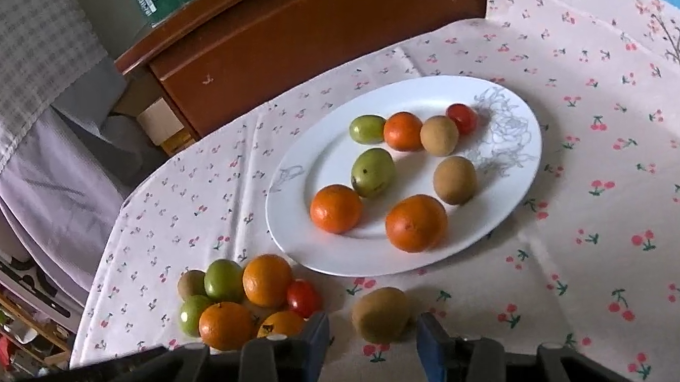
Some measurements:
**Width across the fuzzy brown kiwi, please.**
A grasp on the fuzzy brown kiwi requires a jaw opening of about 2.8 centimeters.

**What's the z-distance of the fuzzy brown kiwi from the camera?**
The distance from the camera to the fuzzy brown kiwi is 17.3 centimeters.

